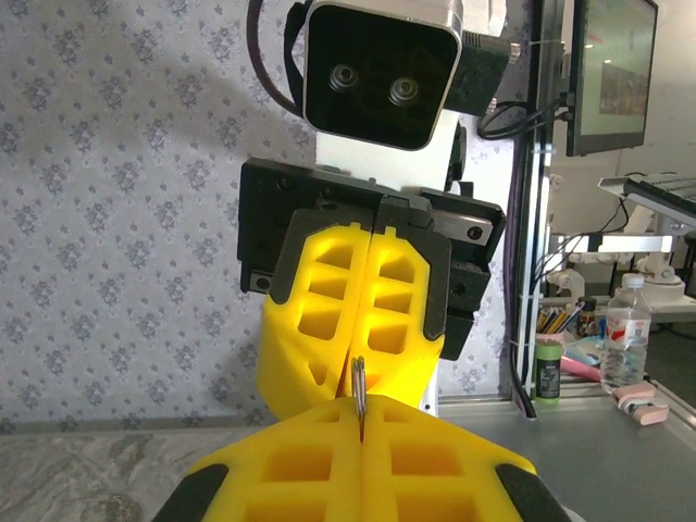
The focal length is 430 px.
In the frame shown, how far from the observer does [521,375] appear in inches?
29.82

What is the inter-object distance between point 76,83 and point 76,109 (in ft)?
0.127

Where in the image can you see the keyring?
(357, 383)

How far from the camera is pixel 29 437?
2.313 feet

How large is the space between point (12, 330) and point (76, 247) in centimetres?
19.9

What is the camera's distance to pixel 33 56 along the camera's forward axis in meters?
0.640

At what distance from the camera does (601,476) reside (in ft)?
1.952

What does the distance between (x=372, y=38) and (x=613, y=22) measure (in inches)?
24.13

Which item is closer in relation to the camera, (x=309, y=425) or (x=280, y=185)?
(x=309, y=425)

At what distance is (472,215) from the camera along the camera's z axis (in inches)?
6.70

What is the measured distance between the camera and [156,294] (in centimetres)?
74.0

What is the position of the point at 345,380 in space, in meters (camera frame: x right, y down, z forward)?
(-0.002, 0.030, 0.107)

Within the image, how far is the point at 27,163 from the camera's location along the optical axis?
67.9cm

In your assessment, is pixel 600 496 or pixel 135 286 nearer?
pixel 600 496

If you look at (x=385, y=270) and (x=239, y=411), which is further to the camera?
(x=239, y=411)

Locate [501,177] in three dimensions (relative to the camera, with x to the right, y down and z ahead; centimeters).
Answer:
(24.6, -13.9, 70.5)

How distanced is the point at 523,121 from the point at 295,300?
19.44 inches

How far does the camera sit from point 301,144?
27.04 inches
